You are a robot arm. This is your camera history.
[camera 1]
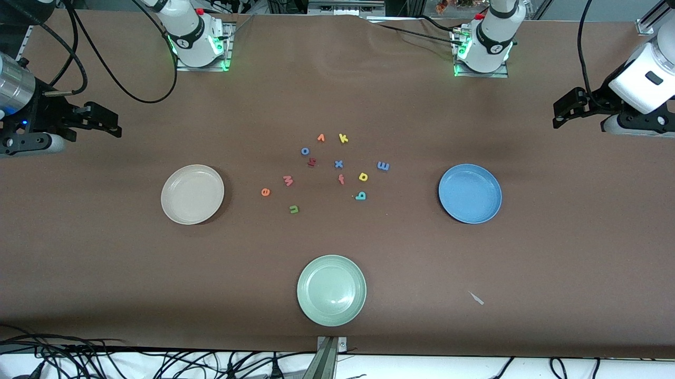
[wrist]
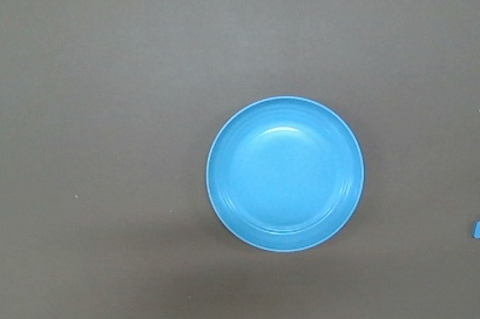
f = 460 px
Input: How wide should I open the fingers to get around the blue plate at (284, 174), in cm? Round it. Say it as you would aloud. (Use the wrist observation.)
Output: twenty centimetres
